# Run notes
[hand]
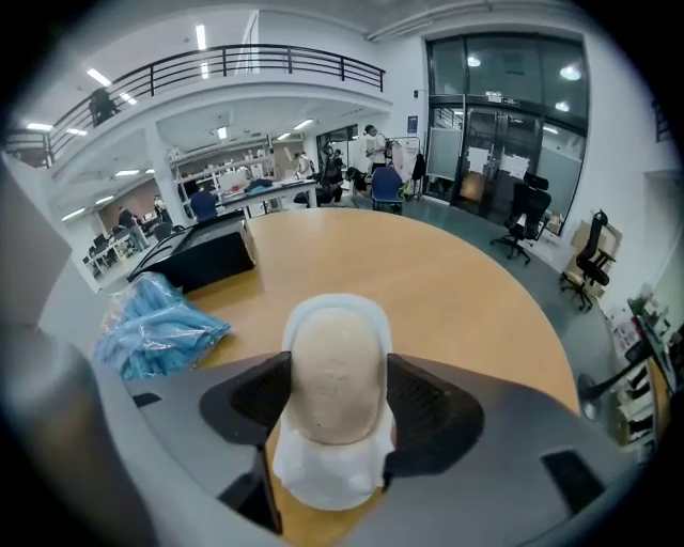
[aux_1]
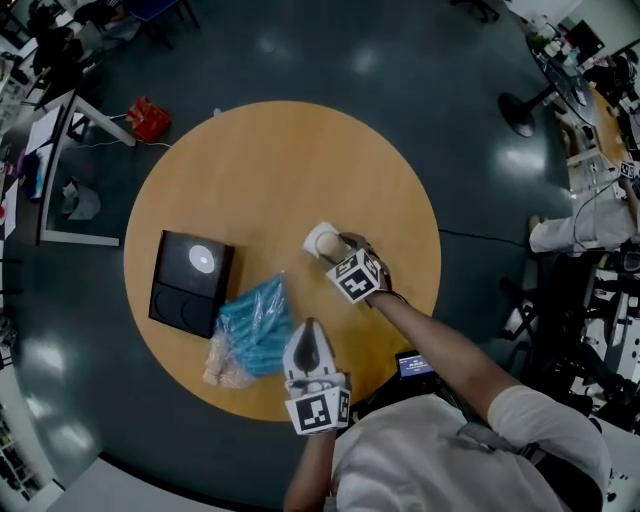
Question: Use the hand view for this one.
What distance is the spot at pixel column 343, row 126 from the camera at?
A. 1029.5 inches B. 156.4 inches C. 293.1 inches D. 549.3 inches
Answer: B

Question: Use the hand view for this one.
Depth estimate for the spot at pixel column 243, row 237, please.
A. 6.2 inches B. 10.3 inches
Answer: B

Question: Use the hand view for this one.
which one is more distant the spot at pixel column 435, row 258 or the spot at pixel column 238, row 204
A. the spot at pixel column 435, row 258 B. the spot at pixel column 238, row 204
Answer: B

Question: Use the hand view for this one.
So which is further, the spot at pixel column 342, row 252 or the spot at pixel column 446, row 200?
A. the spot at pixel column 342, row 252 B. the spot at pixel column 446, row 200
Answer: B

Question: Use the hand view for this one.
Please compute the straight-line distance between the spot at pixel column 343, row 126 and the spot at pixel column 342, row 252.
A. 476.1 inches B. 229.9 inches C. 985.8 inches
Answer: B

